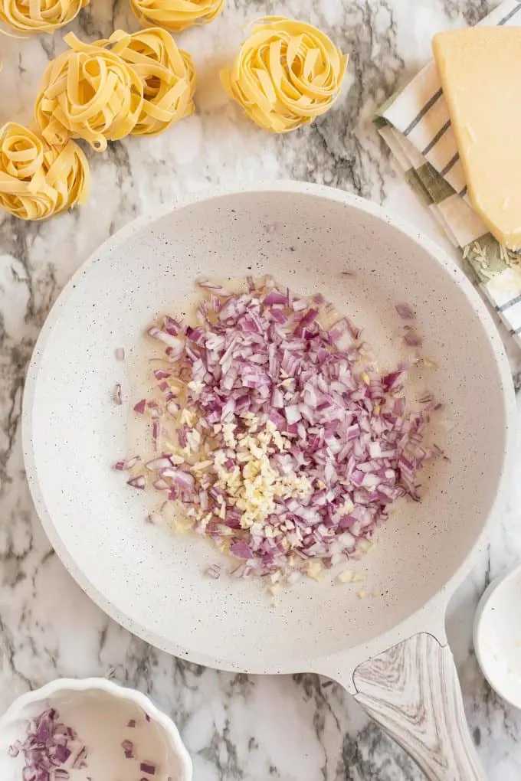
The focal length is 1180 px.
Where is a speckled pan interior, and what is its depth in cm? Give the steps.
Location: (97, 425)
Edges: (86, 589), (437, 249)
Size in pixels = √((437 − 86)² + (589 − 249)²) = 489 px
Physical size ≈ 28.1 cm
Depth = focal length × physical size ÷ size in pixels = 1180 × 28.1 ÷ 489 = 67.8 cm
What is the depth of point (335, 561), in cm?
69.3
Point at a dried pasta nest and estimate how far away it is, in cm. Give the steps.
Location: (285, 74)
Edges: (234, 98), (338, 49)
Size in pixels = √((338 − 234)² + (98 − 49)²) = 115 px
Physical size ≈ 6.4 cm
Depth = focal length × physical size ÷ size in pixels = 1180 × 6.4 ÷ 115 = 65.7 cm
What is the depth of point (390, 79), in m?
0.697
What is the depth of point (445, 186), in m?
0.687
